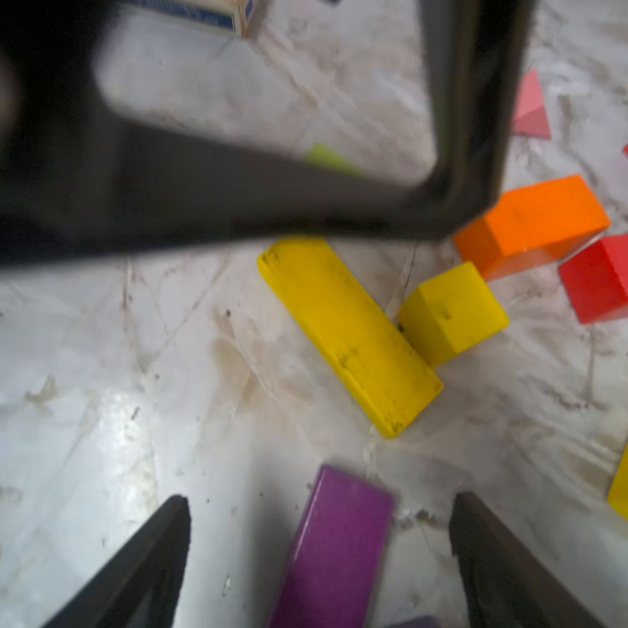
to reach the purple bar at [333, 548] the gripper should move how much each direction in its frame
A rough figure will do. Tell me briefly.
3 mm right, 34 mm down and 12 mm forward to get there.
